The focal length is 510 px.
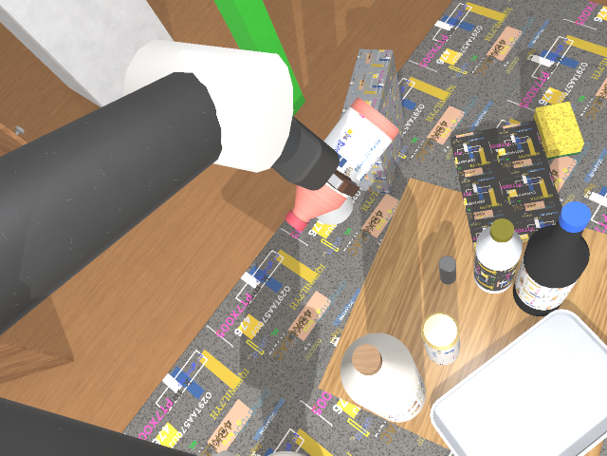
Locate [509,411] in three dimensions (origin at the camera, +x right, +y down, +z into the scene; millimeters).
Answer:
(307, 273, 741)

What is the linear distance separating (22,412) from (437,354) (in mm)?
563

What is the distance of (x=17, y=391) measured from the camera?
199.5cm

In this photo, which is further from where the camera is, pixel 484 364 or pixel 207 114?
pixel 484 364

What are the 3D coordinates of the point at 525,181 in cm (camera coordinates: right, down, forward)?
(38.8, -8.0, 86.5)

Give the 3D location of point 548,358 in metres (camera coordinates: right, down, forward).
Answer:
(0.374, 0.199, 0.754)

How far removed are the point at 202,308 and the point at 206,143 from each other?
5.377 ft

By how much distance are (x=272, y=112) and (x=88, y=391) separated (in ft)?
5.972

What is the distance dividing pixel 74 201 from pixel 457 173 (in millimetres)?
775

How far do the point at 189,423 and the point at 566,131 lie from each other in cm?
81.8

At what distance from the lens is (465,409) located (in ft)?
2.490

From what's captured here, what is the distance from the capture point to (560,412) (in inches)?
28.41

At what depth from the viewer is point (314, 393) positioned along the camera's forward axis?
2.741 feet

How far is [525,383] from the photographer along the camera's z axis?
2.460ft

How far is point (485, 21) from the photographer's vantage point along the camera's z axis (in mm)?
1045

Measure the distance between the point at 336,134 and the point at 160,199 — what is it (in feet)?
1.132

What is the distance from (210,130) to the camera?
0.357 m

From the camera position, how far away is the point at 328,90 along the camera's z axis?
7.152ft

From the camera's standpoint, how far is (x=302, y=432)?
816 mm
